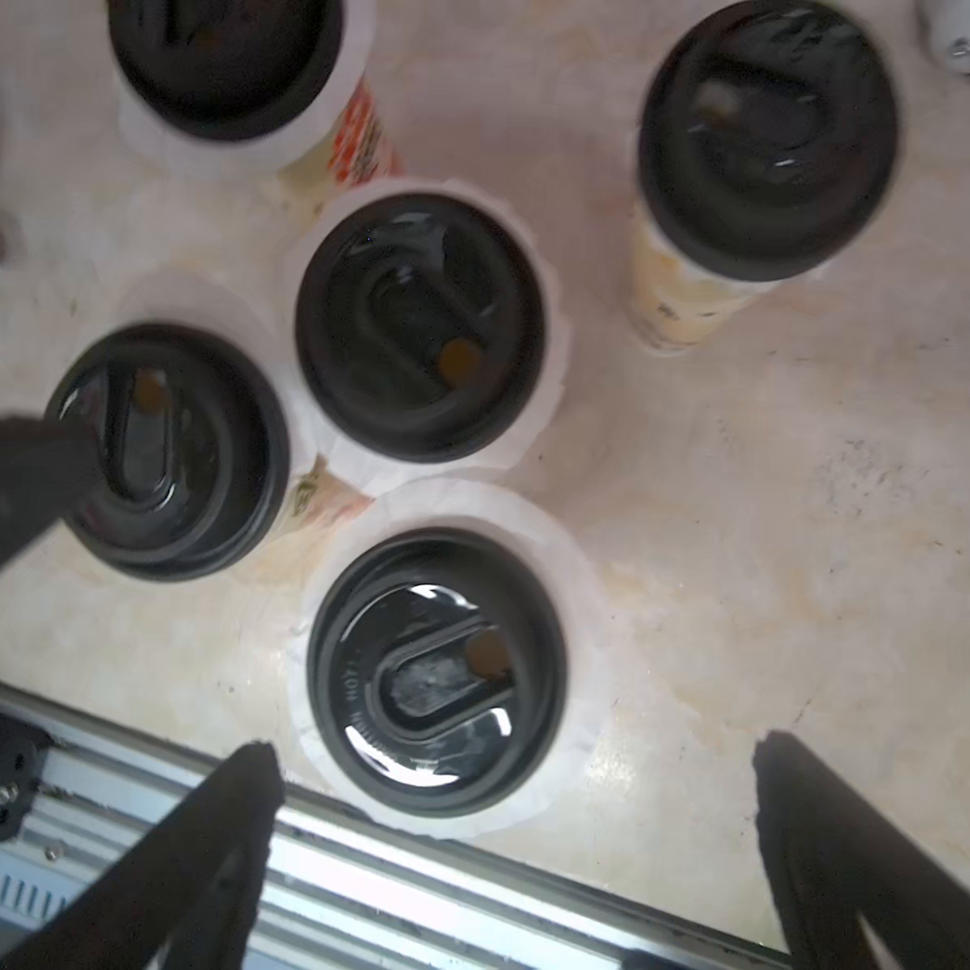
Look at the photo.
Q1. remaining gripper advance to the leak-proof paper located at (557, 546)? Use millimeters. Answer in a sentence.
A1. Along the tool axis, the leak-proof paper located at (557, 546) sits beyond the tool tip by 99 mm.

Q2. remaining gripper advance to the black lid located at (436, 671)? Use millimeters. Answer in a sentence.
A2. Along the tool axis, the black lid located at (436, 671) sits beyond the tool tip by 69 mm.

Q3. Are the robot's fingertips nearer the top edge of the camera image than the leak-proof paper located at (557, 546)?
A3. No.

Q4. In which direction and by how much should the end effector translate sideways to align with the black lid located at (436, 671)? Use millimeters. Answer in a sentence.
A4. The lateral move that lines the hand up with the black lid located at (436, 671) is 26 mm to the left.

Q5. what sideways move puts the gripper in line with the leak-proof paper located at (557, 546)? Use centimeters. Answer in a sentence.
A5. To line the gripper up with the leak-proof paper located at (557, 546), it needs to move 1.5 cm to the right.

